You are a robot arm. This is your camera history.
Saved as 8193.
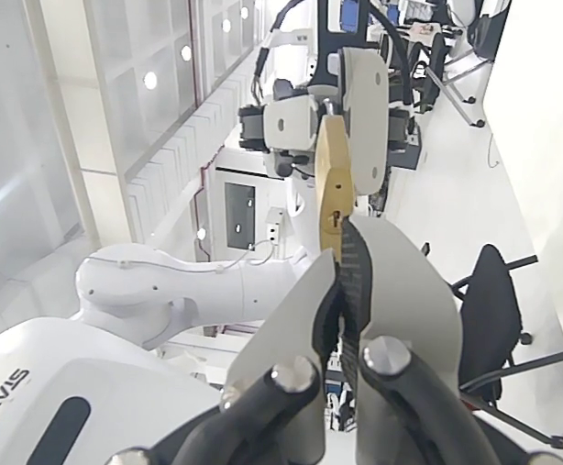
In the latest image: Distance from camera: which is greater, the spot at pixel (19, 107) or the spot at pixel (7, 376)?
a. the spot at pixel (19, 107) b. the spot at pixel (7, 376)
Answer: a.
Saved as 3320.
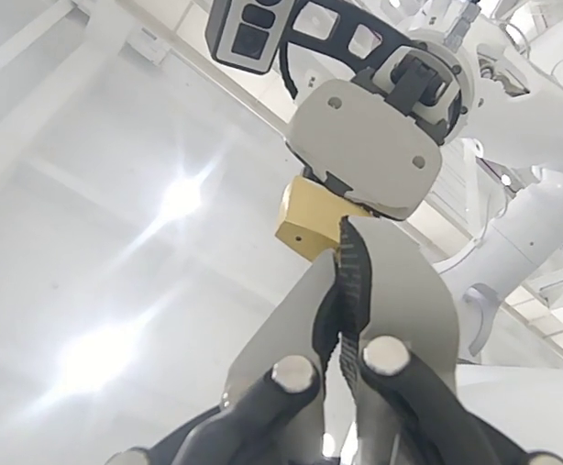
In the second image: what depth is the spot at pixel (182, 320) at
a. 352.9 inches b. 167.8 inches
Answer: b.
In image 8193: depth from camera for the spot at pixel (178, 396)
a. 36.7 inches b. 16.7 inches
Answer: b.
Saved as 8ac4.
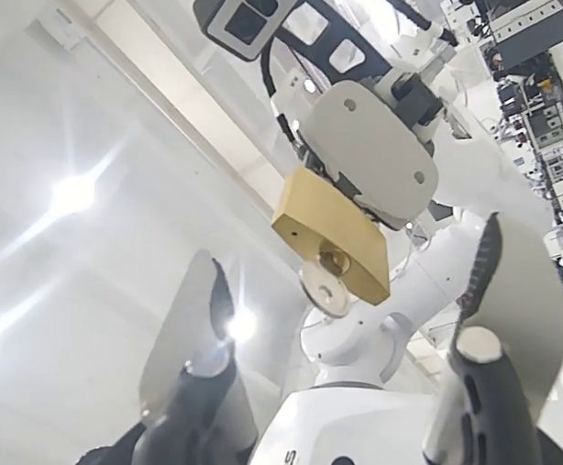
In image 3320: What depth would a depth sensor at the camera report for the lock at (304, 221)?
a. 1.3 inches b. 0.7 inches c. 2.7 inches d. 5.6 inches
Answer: d.
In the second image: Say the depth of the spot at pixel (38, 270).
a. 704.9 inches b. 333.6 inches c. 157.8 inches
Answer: c.
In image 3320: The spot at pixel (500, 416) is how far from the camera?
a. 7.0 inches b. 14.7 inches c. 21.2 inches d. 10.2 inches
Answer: b.
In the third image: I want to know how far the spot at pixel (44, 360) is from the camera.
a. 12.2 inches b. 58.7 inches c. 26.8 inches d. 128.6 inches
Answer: d.
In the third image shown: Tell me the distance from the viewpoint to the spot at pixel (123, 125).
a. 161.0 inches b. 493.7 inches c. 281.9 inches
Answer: a.
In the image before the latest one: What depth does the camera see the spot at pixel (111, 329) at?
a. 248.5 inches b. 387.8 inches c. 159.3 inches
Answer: c.
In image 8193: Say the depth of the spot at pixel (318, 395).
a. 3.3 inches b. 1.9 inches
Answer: a.
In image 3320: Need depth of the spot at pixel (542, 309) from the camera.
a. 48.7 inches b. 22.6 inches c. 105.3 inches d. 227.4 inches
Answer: d.
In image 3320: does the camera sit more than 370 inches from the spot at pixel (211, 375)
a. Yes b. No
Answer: b.
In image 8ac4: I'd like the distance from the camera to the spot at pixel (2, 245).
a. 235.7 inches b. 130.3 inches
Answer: b.
